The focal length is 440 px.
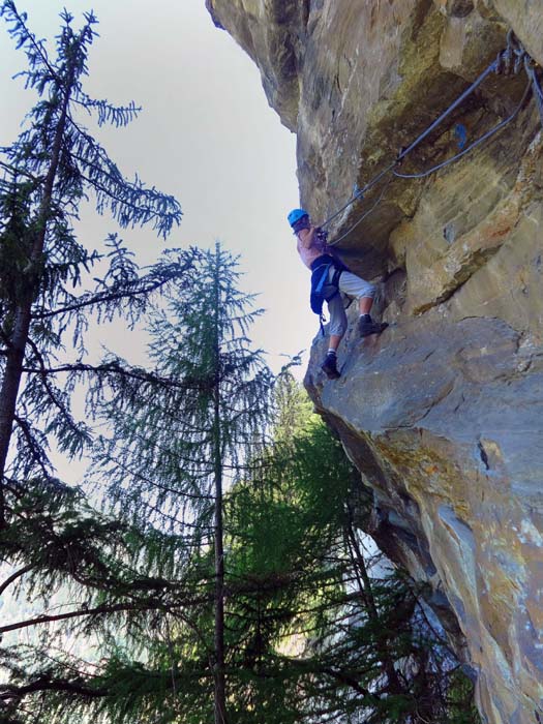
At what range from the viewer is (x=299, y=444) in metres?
6.95

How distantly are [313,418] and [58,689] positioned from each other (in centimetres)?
969

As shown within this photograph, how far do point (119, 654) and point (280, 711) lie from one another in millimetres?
2202

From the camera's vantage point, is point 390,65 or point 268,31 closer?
point 390,65

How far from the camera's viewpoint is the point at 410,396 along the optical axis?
173 inches

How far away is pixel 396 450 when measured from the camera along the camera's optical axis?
4.40 meters

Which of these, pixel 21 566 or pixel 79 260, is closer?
pixel 21 566

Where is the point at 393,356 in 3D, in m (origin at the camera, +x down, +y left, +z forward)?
(-0.07, -1.41, 5.12)

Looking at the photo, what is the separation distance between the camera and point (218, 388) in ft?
23.6

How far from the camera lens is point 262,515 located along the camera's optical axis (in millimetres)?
6391

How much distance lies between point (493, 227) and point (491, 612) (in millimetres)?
3268

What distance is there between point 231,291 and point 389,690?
6750mm

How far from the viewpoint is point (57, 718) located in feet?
15.1

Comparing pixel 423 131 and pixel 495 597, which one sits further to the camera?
pixel 423 131

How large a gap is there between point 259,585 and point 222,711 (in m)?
1.62

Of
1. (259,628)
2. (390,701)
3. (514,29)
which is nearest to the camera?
(514,29)

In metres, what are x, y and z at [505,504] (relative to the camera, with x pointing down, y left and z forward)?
(0.94, -1.54, 2.91)

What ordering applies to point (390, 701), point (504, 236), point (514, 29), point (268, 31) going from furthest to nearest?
point (268, 31) → point (390, 701) → point (504, 236) → point (514, 29)

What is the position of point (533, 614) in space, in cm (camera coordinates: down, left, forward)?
(148, -154, 260)

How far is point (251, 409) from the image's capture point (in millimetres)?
7051

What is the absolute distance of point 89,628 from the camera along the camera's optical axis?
4730mm

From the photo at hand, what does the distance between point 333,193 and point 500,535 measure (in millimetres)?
4843

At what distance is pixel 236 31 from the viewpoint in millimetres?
10328
